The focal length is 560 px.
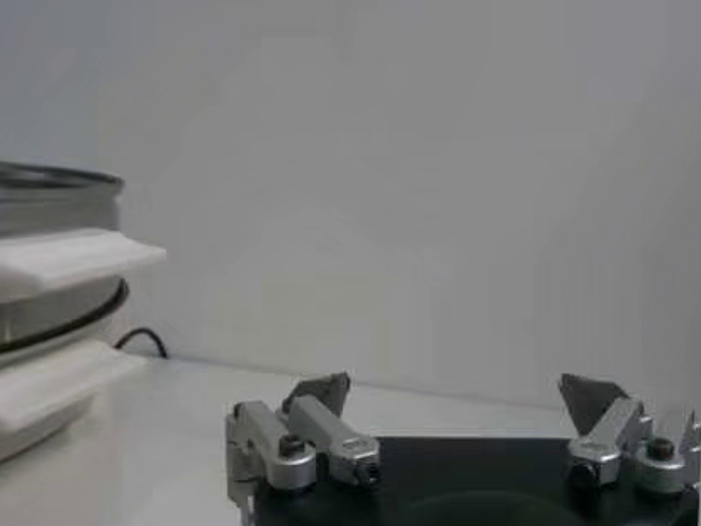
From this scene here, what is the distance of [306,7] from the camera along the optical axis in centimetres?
58.1

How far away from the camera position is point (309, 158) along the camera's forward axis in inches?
23.84

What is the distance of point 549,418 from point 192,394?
1.203 ft

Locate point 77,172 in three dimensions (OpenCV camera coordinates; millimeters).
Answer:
(-198, -67, 438)

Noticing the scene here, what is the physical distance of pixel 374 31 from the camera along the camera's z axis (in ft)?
1.847

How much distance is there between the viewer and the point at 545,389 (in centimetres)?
57.2

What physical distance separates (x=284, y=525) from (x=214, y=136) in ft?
1.820

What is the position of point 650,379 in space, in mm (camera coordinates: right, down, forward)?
(311, 121, 539)

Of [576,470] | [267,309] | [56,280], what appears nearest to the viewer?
[576,470]

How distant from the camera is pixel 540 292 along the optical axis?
1.823 feet

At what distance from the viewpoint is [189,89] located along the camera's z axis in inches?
24.95

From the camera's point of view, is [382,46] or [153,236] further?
[153,236]

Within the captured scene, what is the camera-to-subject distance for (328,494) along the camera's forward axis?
0.472ft

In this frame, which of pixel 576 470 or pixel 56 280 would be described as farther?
pixel 56 280

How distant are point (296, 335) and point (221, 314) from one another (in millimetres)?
91

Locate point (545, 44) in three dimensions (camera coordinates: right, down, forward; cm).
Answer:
(18.8, -21.1, 51.2)

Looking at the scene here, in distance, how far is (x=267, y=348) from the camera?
65.5cm

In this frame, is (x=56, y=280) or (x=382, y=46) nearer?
(x=56, y=280)

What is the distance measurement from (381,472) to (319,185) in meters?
0.478

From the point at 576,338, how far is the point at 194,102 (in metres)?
0.484

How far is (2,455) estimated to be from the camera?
11.55 inches

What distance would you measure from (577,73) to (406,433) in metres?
0.381

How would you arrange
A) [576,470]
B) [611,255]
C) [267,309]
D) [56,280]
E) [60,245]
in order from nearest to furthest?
[576,470] → [56,280] → [60,245] → [611,255] → [267,309]
